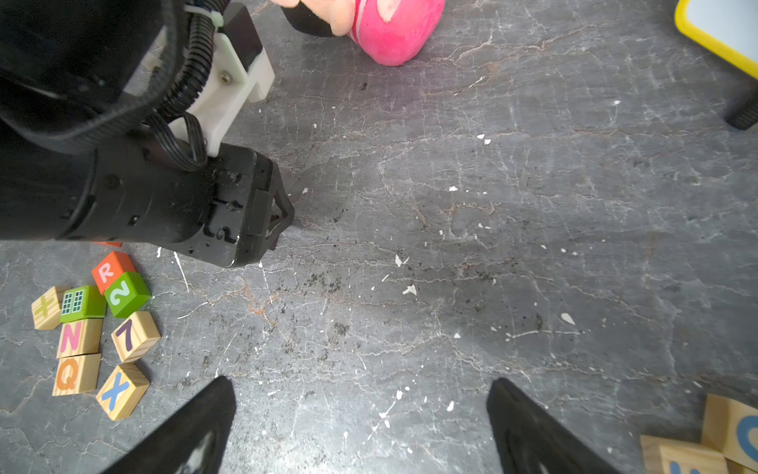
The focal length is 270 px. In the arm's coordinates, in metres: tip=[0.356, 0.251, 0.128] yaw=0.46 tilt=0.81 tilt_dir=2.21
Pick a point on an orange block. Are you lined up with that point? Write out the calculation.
Orange block: at (117, 264)
Spot straight below the gripper: (394, 360)
Gap right in the picture ~ -0.268 m
Gap up in the picture ~ 0.077 m
Picture right, in the arm's axes = (cos(yaw), sin(yaw)) = (cos(0.46), sin(0.46)) = (0.896, 0.444)
Picture up, in the arm's axes = (-sin(yaw), cos(yaw)) = (-0.444, 0.896)
Move = gap right * picture right + gap up * picture up = -0.268 * (0.896, 0.444) + 0.077 * (-0.444, 0.896) = (-0.274, -0.050) m
New position = tip + move = (0.356, 0.251) + (-0.274, -0.050) = (0.082, 0.201) m
Distance to move = sqrt((-0.274)**2 + (-0.050)**2) = 0.279 m
Lined up (within 0.02 m)? 0.279 >= 0.02, so no
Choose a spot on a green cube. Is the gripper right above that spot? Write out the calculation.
Green cube: at (127, 293)
Spot straight below the gripper: (394, 360)
Gap right in the picture ~ -0.247 m
Gap up in the picture ~ 0.050 m
Picture right, in the arm's axes = (cos(yaw), sin(yaw)) = (cos(0.46), sin(0.46)) = (0.896, 0.444)
Picture up, in the arm's axes = (-sin(yaw), cos(yaw)) = (-0.444, 0.896)
Move = gap right * picture right + gap up * picture up = -0.247 * (0.896, 0.444) + 0.050 * (-0.444, 0.896) = (-0.244, -0.065) m
New position = tip + move = (0.356, 0.251) + (-0.244, -0.065) = (0.112, 0.186) m
Distance to move = sqrt((-0.244)**2 + (-0.065)**2) = 0.253 m
Lined up (within 0.02 m)? 0.253 >= 0.02, so no
